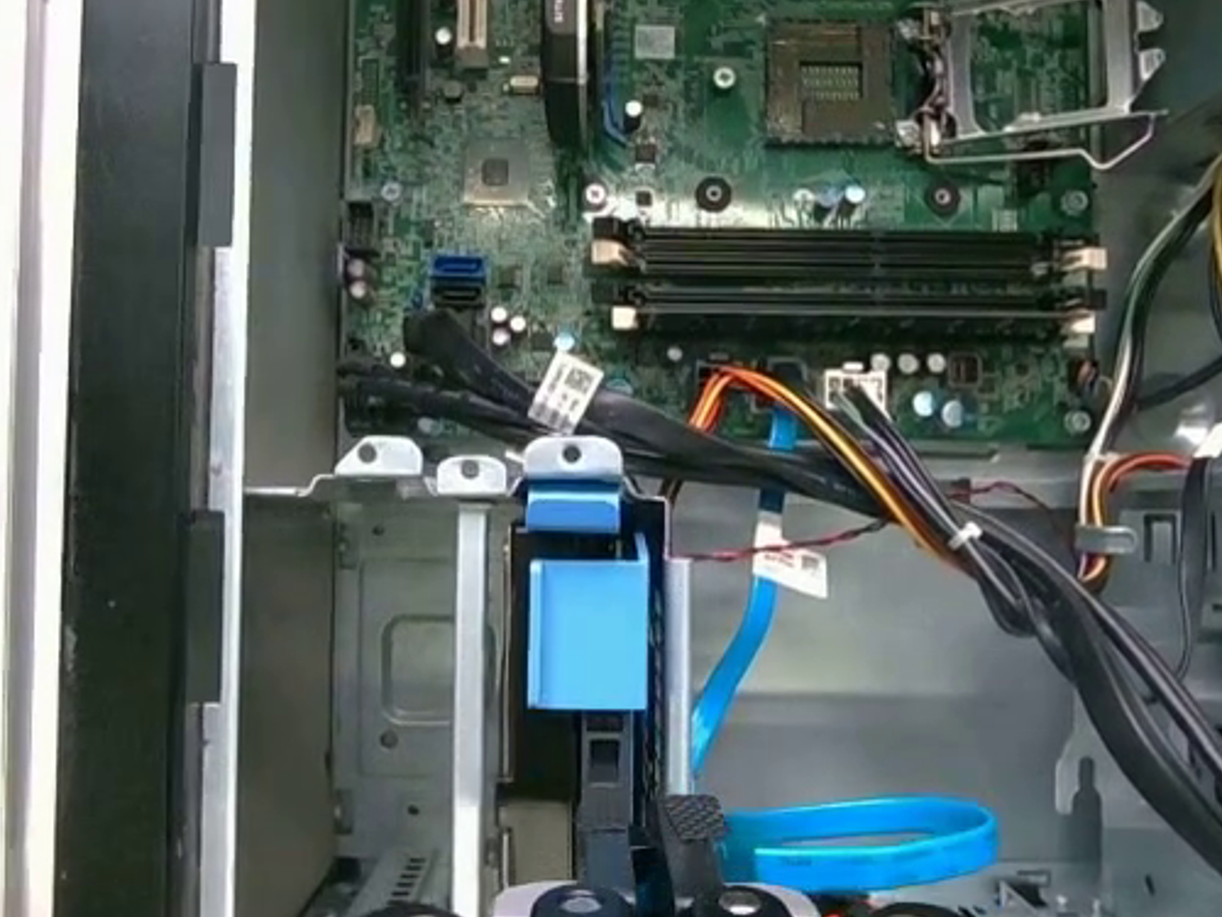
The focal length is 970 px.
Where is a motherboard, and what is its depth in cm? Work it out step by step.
Pixel: (670, 130)
Endpoints: (349, 135), (1089, 158)
Size in pixels = √((1089 - 349)² + (158 - 135)²) = 740 px
Actual size ≈ 24.0 cm
Distance = focal length × actual size / size in pixels = 970 × 24.0 / 740 = 31.5 cm
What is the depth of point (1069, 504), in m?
0.317
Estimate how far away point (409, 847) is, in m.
0.319
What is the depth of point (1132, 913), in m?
0.294
